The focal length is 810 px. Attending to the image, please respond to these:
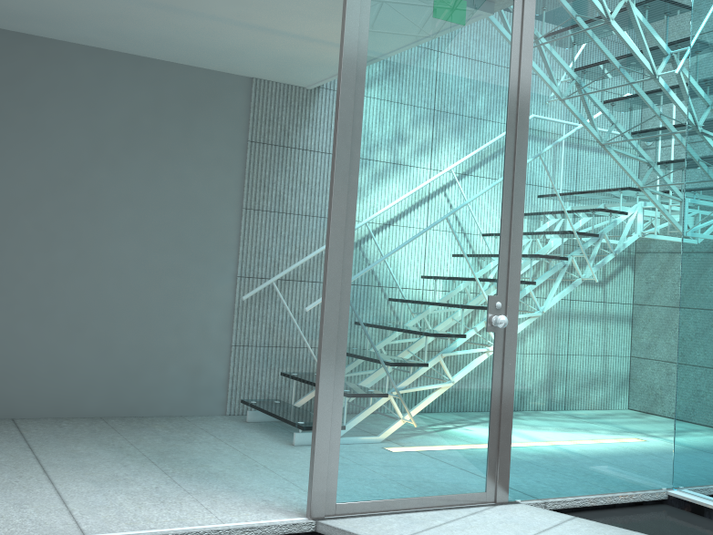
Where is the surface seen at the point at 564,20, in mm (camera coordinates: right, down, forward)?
(872, -1034, 3348)

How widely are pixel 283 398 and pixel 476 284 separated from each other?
2.11m

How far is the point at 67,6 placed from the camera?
368 cm

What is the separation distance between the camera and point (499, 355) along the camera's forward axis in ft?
10.5

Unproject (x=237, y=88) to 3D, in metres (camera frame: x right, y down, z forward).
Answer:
(-0.71, -1.06, 4.74)

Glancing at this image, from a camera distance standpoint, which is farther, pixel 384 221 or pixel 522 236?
pixel 522 236

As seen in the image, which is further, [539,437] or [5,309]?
[5,309]

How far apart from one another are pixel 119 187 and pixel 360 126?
2.02 metres

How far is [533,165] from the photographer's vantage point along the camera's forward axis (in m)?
3.28

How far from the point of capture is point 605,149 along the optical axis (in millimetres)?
3469

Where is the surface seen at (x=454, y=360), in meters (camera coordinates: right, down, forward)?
(0.37, 0.35, 3.10)

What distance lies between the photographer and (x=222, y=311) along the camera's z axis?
4.72 metres

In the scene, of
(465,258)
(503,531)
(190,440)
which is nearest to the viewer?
(503,531)

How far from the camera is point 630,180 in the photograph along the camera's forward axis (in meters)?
3.54

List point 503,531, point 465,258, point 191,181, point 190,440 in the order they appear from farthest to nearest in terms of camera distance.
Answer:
point 191,181, point 190,440, point 465,258, point 503,531

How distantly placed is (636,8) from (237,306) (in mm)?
2670

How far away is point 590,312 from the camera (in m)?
3.43

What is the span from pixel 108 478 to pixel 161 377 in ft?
4.71

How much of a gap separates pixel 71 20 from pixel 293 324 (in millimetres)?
2128

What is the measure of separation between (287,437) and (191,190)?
1501mm

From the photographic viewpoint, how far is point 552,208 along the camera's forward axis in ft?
10.9

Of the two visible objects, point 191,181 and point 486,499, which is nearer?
point 486,499

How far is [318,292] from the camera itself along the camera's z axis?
16.5 ft
